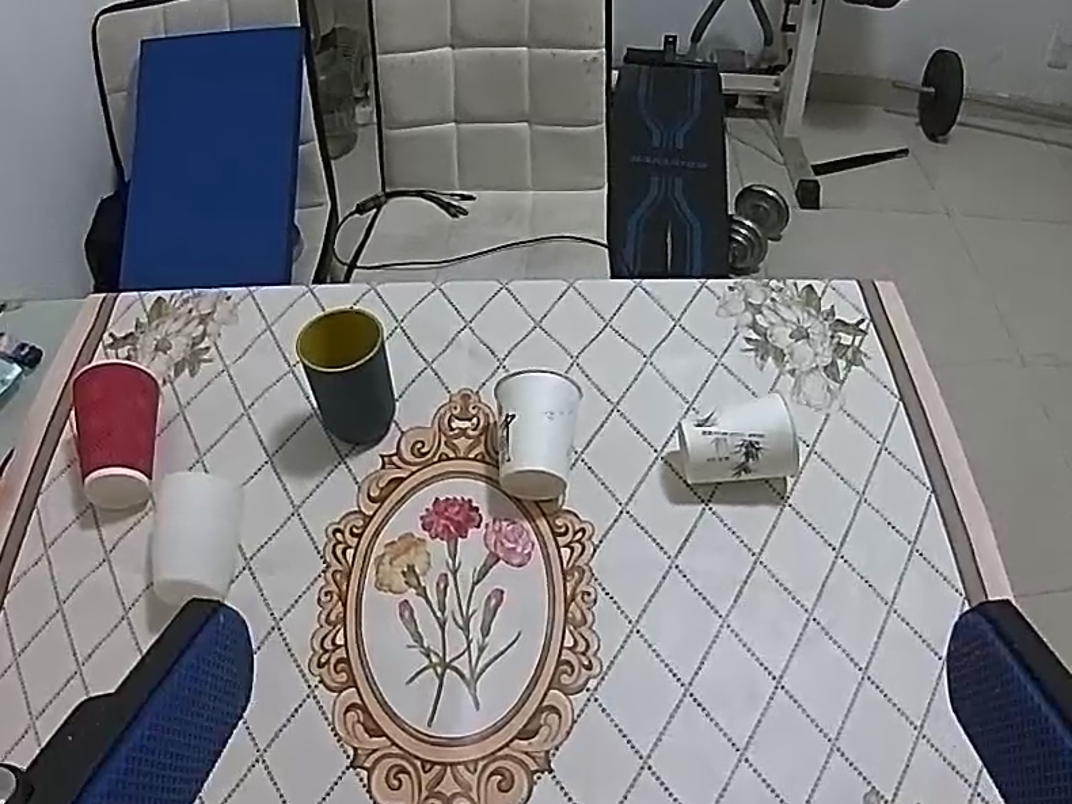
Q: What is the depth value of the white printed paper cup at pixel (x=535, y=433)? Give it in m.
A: 0.656
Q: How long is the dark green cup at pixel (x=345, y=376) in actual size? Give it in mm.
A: 124
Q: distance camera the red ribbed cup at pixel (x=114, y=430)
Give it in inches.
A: 24.9
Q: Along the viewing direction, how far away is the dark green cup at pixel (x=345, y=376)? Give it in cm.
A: 64.1
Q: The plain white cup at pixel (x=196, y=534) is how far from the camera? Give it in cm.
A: 59.1
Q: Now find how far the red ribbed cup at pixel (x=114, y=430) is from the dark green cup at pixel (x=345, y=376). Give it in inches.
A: 8.8
